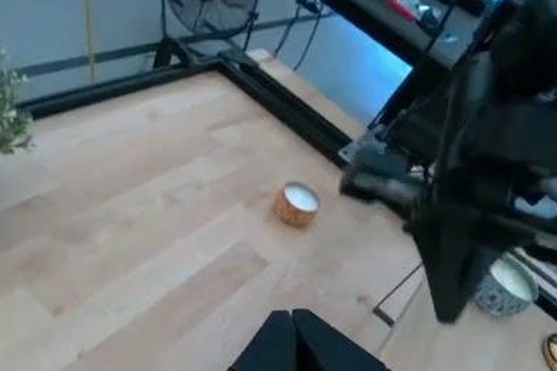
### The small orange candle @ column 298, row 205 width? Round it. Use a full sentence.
To fit around the small orange candle @ column 298, row 205, the fingers should spread 6 centimetres.

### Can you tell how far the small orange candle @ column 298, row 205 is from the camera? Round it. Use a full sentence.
The camera is separated from the small orange candle @ column 298, row 205 by 64 centimetres.

